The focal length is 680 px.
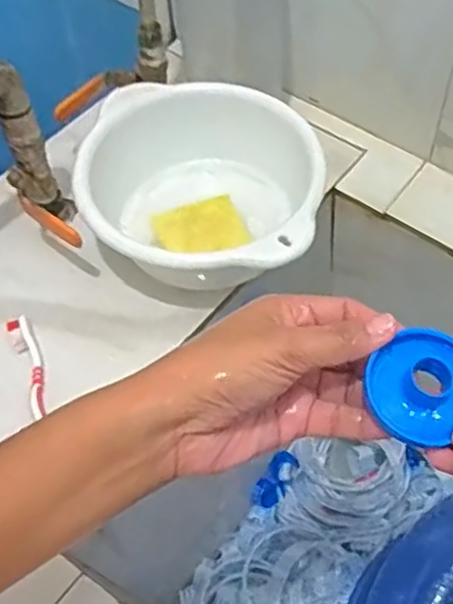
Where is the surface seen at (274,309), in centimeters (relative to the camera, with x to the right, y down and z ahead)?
(2.3, 0.4, 32.0)

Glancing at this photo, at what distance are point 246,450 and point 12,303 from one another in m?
0.38

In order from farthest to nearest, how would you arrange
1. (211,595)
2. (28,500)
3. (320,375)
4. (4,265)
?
(211,595)
(4,265)
(320,375)
(28,500)

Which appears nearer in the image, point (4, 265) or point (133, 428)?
point (133, 428)

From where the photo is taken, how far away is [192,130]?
25.47 inches

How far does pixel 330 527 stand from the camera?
0.84m

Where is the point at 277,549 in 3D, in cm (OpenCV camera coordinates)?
(6.4, 31.0, 82.5)

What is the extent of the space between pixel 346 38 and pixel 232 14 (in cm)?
10.8

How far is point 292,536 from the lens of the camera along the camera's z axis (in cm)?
83.2

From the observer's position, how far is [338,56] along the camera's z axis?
68.1 centimetres

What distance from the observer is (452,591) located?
0.40 m

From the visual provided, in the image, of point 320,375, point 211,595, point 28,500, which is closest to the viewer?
point 28,500

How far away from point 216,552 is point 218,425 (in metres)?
0.60

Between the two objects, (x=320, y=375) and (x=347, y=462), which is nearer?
(x=320, y=375)

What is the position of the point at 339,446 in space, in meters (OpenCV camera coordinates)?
(0.146, 0.187, 0.856)

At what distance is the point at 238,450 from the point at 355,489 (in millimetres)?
585

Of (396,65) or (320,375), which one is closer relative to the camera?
(320,375)

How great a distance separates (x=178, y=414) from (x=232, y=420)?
2.5cm

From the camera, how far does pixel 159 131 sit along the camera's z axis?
642 millimetres

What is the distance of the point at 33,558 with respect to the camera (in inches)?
11.74

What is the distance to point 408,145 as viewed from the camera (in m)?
0.68

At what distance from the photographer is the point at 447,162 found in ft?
2.18

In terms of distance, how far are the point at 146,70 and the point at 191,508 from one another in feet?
1.55
